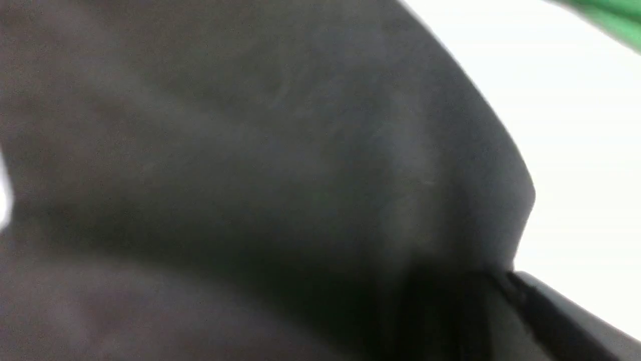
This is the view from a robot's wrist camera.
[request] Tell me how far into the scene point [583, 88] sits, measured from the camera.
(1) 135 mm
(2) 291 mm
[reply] 1
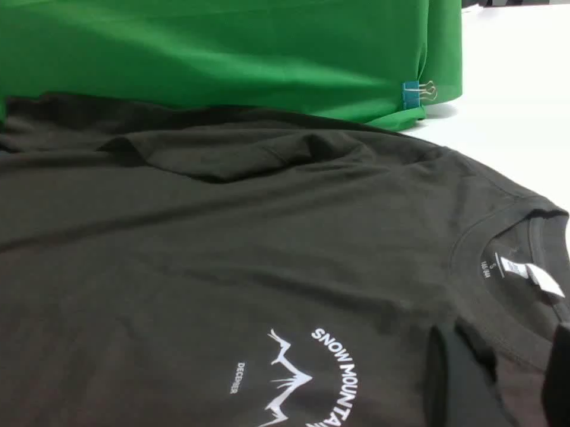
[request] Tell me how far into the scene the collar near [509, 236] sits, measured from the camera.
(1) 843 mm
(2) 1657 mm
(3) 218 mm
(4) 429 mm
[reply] 4
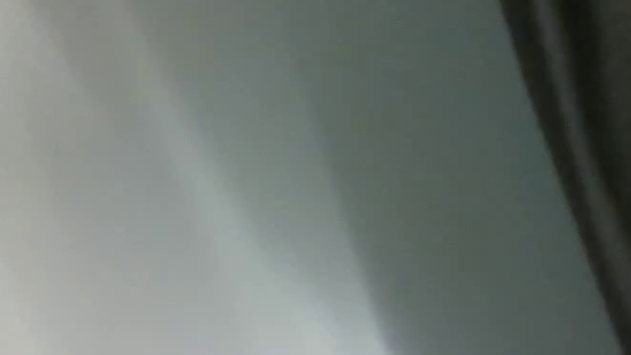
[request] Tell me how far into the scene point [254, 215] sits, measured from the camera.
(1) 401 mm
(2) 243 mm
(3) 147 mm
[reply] 3
